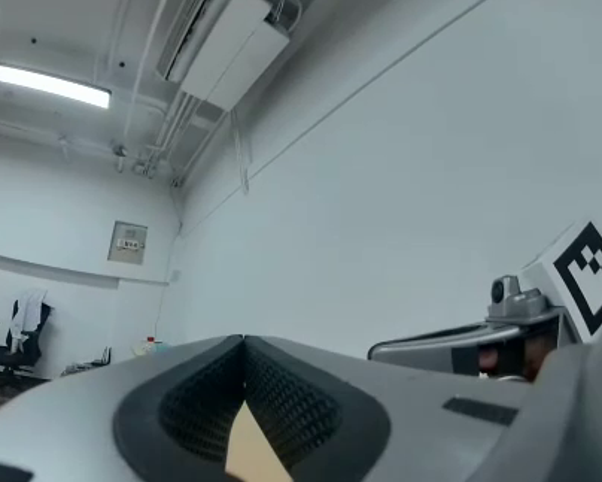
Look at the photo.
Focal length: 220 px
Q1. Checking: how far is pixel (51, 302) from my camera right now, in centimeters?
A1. ~158.4 centimeters

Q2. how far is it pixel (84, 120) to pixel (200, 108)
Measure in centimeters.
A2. ~156.0 centimeters

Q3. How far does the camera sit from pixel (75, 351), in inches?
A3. ~66.0 inches

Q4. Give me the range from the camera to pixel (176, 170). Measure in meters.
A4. ~2.840 meters

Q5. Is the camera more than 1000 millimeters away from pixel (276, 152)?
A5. yep

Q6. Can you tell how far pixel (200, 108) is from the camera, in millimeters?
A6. ~2149 millimeters

